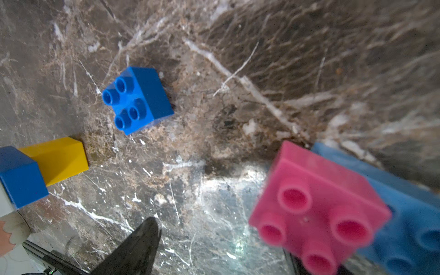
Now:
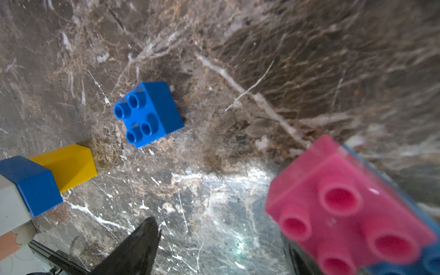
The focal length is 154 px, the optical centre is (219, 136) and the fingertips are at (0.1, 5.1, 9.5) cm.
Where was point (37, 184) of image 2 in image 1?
[21, 175]
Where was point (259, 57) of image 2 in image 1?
[244, 40]
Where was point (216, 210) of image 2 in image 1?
[206, 199]
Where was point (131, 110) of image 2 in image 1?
[119, 96]
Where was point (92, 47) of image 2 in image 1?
[83, 36]
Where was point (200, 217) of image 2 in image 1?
[192, 207]
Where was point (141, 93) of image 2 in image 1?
[129, 77]
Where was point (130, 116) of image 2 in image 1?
[119, 102]
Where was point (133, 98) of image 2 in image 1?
[120, 83]
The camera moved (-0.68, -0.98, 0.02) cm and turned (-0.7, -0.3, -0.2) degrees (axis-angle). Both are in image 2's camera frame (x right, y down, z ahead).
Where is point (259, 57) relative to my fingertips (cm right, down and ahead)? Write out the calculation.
Same point in image 1: (244, 40)
Lens distortion: small
Corrected for the turn = (244, 40) rotated by (0.7, 0.3, 0.2) degrees = (245, 37)
Disparity in y = 37 - 57 = -20 px
Pixels from centre = 37 - 136 = -99 px
Depth = (focal length · move down - pixels from centre · move ahead) / disparity = (154 · (-0.98) - (-99) · 0.02) / (-20) = (-150.92 - (-1.98)) / (-20) = -148.94 / (-20) = 7.4 cm
Right of the camera ≈ 2.0 cm
Down from the camera ≈ -3.6 cm
From the fingertips = (right, down, depth) - fingertips = (2.0, -3.6, 7.4) - (0.1, 5.1, 9.5) = (1.9, -8.7, -2.1) cm
If I closed now, would that point be between the fingertips? no
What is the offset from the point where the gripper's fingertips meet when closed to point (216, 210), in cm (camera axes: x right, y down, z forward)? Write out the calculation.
Same point in image 1: (206, 199)
Lens distortion: small
Corrected for the turn = (206, 199) rotated by (0.7, 0.3, 0.2) degrees = (207, 197)
Disparity in y = 197 - 210 = -13 px
Pixels from centre = 197 - 136 = 61 px
Depth = (focal length · move down - pixels from centre · move ahead) / disparity = (154 · (-0.98) - 61 · 0.02) / (-13) = (-150.92 - 1.22) / (-13) = -152.14 / (-13) = 11.7 cm
Right of the camera ≈ -0.2 cm
Down from the camera ≈ 5.3 cm
From the fingertips = (right, down, depth) - fingertips = (-0.2, 5.3, 11.7) - (0.1, 5.1, 9.5) = (-0.3, 0.2, 2.2) cm
If I closed now, would that point be between the fingertips? no
